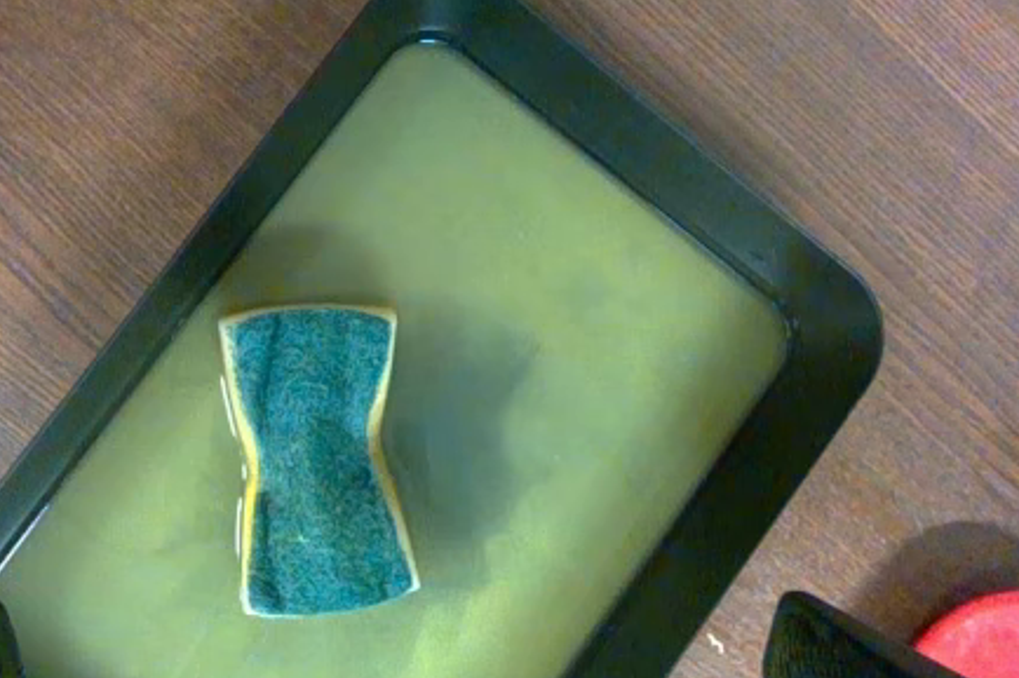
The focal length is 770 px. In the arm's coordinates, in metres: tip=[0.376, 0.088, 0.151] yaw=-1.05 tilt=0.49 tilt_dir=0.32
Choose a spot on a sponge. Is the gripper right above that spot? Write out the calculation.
Sponge: at (327, 550)
Where the gripper would land: (348, 498)
Gap right in the image ≈ -0.006 m
Gap up in the image ≈ -0.014 m
Image right, in the arm's axes = (cos(yaw), sin(yaw)) = (cos(-1.05), sin(-1.05)) = (0.498, -0.867)
Image up, in the arm's axes = (-sin(yaw), cos(yaw)) = (0.867, 0.498)
Move = gap right · image right + gap up · image up = -0.006 · (0.498, -0.867) + (-0.014) · (0.867, 0.498) = (-0.015, -0.002) m
Target = tip + move = (0.376, 0.088) + (-0.015, -0.002) = (0.361, 0.086) m
Length of the move = √((-0.015)² + (-0.002)²) = 0.015 m
Lined up (within 0.02 m)? 0.015 < 0.02, so yes
